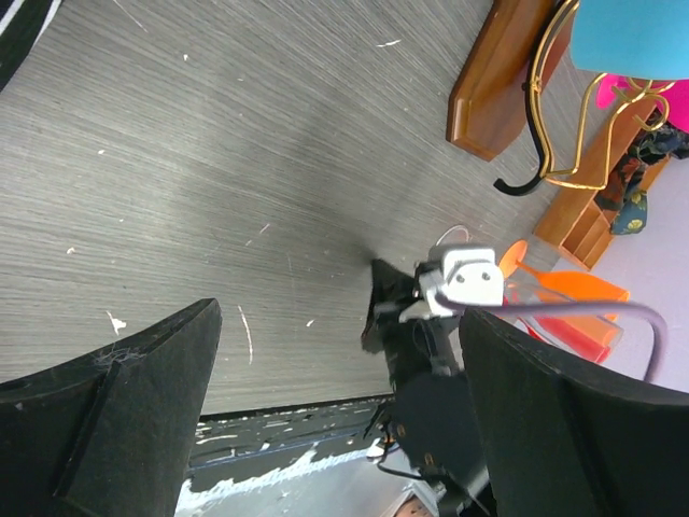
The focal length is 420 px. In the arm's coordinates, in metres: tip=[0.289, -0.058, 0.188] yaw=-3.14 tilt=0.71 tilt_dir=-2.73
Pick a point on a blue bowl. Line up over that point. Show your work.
Blue bowl: pixel (635, 33)
Where the gripper would land: (164, 154)
Offset right in the image ≈ 0.242 m
Offset up in the image ≈ 0.069 m
Image right, in the arm's axes = (cos(yaw), sin(yaw)) = (cos(-3.14), sin(-3.14)) = (-1.000, -0.002)
Image up, in the arm's axes = (-sin(yaw), cos(yaw)) = (0.002, -1.000)
Move = offset right × image right + offset up × image up = 0.242 × (-1.000, -0.002) + 0.069 × (0.002, -1.000) = (-0.242, -0.069) m
New position = tip + move = (0.289, -0.058) + (-0.242, -0.069) = (0.047, -0.127) m
Distance to move = √((-0.242)² + (-0.069)²) = 0.252 m
Lined up already (within 0.02 m)? 0.252 ≥ 0.02, so no
